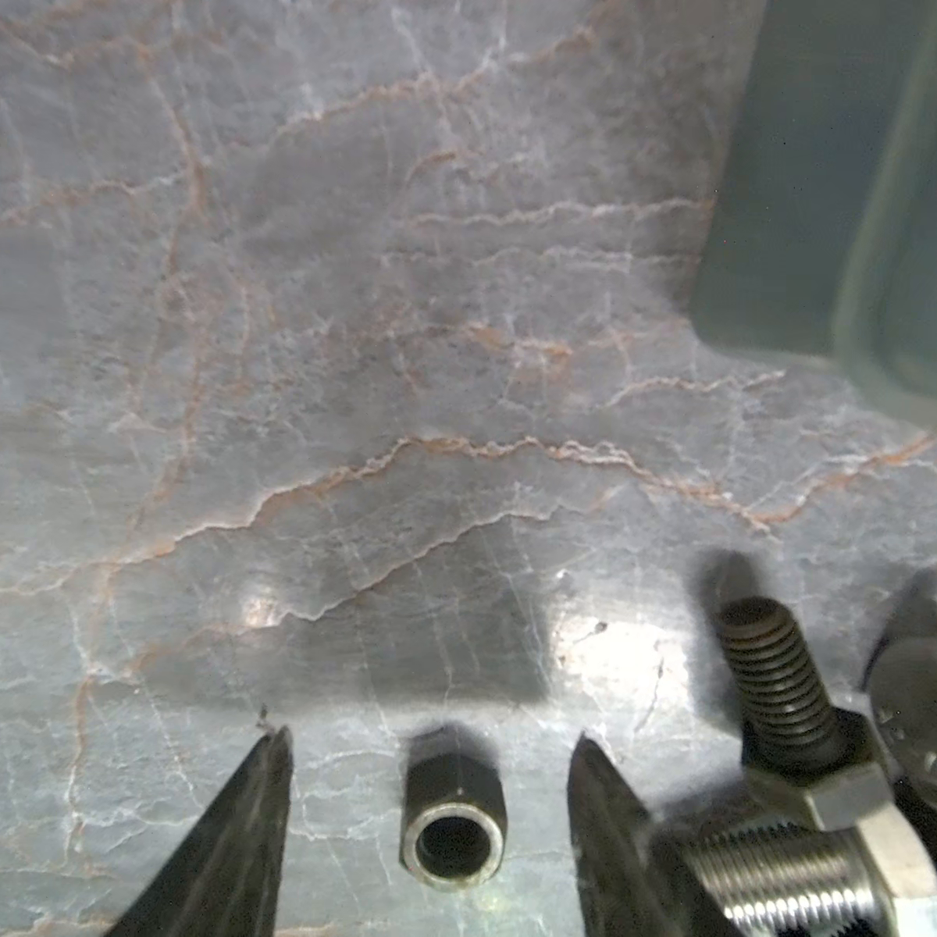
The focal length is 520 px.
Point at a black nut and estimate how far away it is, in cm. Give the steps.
Location: (455, 798)
Edge pixels: (404, 817), (506, 825)
Size in the image = sqrt((506 - 404)**2 + (825 - 817)**2) = 102 px
True size ~ 2.0 cm
Depth = focal length * true size / size in the image = 520 * 2.0 / 102 = 10.2 cm
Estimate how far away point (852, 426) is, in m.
0.092
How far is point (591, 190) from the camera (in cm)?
8.3
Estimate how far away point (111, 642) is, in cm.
10.1
